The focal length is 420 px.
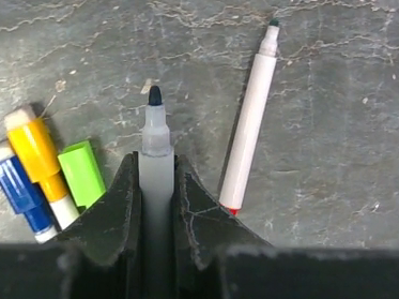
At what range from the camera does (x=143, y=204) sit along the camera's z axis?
110mm

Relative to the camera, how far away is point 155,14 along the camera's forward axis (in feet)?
0.556

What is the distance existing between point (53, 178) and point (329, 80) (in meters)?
0.125

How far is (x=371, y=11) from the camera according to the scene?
0.179 m

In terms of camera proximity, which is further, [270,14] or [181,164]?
[270,14]

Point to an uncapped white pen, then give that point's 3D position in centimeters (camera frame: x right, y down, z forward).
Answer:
[154,141], at (-1.2, -0.2, 10.8)

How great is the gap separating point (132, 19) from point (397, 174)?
0.137 metres

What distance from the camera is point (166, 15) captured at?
170 mm

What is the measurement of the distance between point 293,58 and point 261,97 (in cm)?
2.3

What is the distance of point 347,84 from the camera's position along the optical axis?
185 mm

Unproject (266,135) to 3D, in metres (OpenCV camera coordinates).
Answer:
(0.029, -0.006, 0.187)

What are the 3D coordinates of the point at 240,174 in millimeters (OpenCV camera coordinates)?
(17, 11, 181)

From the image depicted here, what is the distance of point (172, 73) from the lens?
17.6 cm

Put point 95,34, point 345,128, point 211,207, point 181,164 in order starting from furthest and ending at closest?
point 345,128
point 95,34
point 181,164
point 211,207

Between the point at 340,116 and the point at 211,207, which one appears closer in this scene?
the point at 211,207

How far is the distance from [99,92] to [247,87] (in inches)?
2.47

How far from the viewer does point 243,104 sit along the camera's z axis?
180 millimetres

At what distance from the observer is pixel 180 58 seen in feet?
0.574
